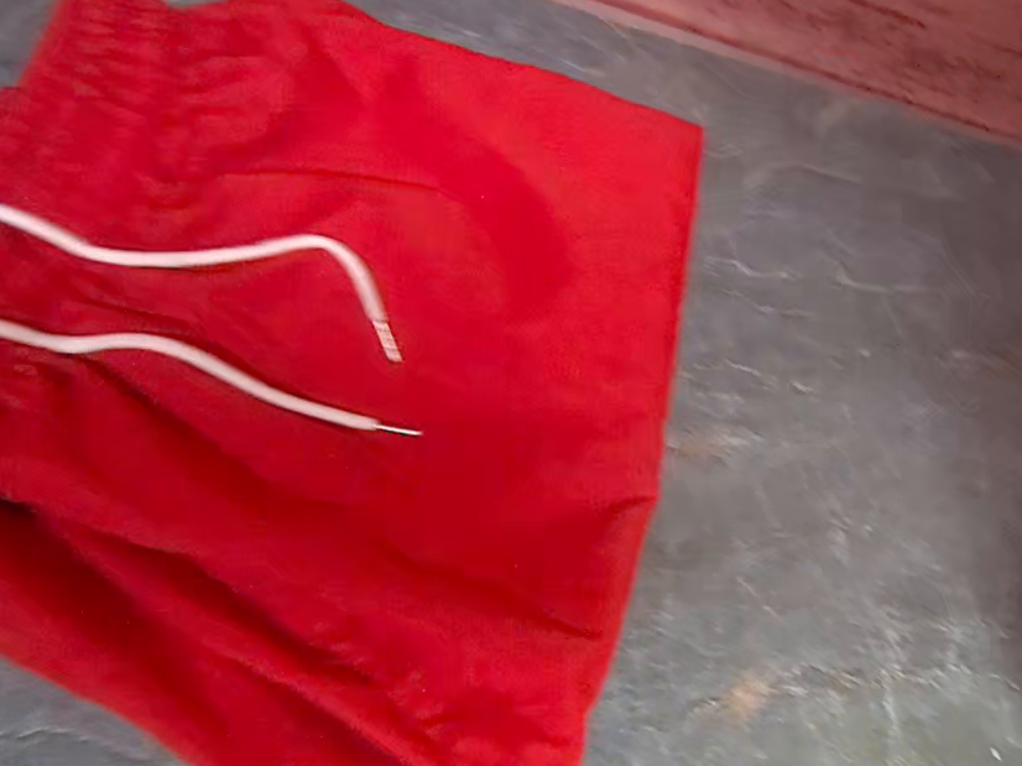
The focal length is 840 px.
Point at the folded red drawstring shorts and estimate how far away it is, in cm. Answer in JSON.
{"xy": [337, 438], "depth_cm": 31.7}
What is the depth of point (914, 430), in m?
0.41
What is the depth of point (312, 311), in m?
0.33
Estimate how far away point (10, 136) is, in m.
0.30
